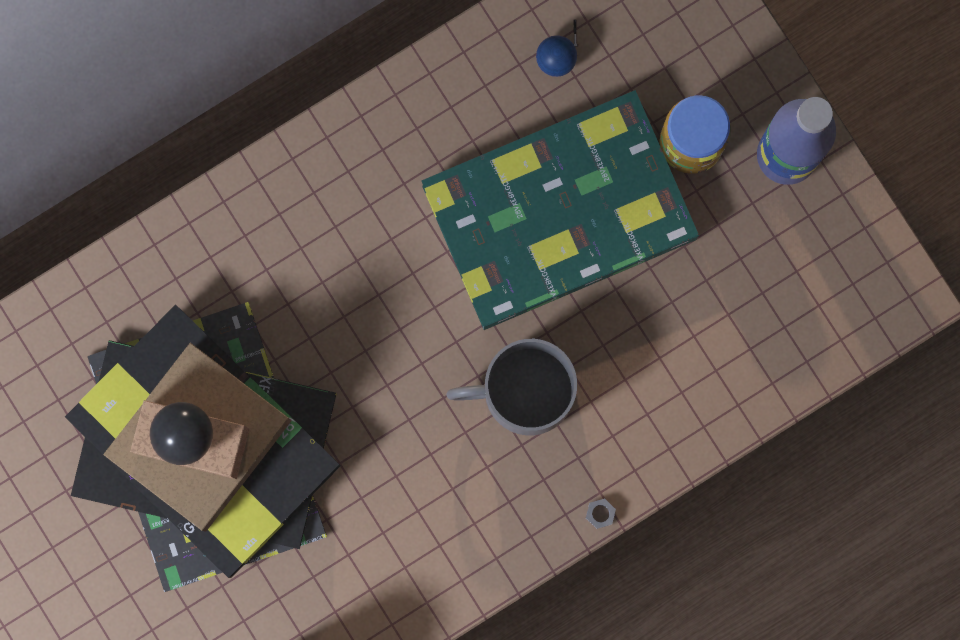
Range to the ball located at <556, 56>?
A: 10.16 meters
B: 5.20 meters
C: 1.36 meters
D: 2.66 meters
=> D
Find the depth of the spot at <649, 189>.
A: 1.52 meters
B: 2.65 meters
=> B
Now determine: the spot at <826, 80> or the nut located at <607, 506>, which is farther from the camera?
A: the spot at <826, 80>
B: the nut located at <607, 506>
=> A
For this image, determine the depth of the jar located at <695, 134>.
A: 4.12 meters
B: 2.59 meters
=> B
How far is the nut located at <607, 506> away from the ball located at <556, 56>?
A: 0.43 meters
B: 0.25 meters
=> A
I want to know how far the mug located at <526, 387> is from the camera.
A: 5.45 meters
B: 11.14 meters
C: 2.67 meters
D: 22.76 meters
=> C
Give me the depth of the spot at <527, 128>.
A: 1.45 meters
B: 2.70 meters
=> B
